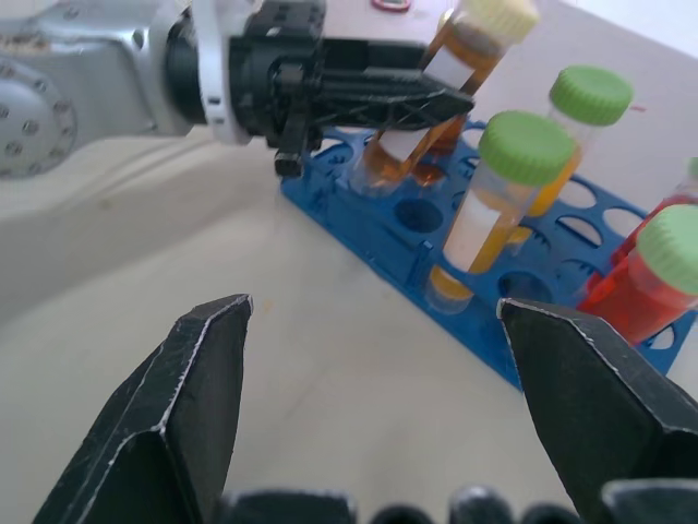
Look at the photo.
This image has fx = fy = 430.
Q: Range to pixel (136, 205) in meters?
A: 0.279 metres
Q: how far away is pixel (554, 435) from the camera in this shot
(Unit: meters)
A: 0.080 metres
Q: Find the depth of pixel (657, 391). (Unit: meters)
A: 0.062 metres
